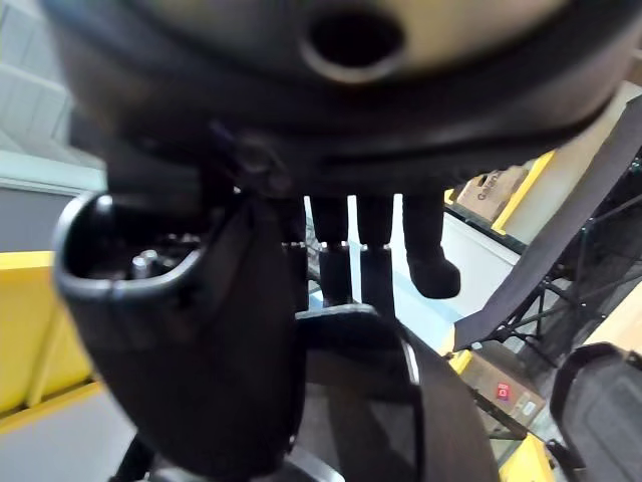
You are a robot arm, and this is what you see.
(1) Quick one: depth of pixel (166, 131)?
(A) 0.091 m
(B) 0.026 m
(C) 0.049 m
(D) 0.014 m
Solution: (C)
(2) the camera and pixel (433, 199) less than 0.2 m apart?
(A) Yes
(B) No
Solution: (A)
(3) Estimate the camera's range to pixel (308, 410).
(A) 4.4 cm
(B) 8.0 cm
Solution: (B)
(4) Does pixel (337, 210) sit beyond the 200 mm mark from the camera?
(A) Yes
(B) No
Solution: (B)
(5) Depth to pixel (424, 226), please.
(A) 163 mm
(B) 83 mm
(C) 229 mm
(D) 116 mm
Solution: (D)
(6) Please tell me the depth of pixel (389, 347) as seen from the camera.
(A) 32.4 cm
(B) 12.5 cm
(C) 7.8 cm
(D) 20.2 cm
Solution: (C)
